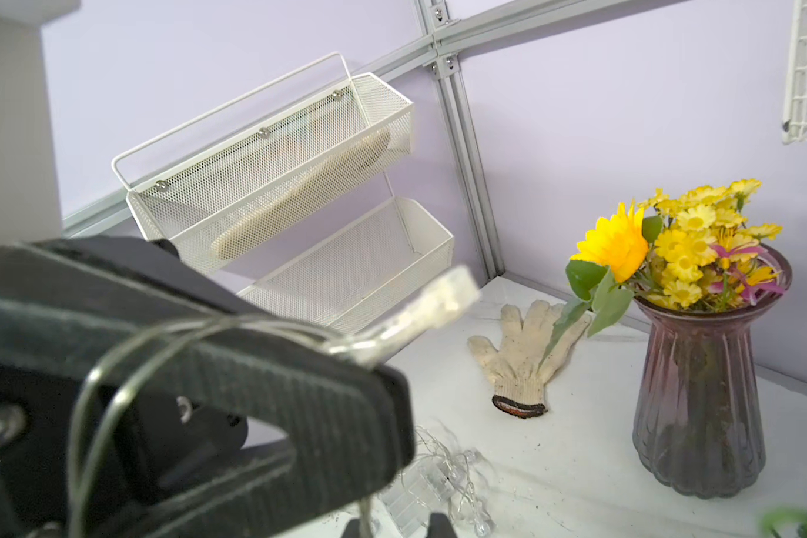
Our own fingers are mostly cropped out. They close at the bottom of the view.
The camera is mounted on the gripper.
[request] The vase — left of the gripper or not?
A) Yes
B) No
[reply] B)
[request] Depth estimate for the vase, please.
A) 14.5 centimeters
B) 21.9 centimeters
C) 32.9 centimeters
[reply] C)
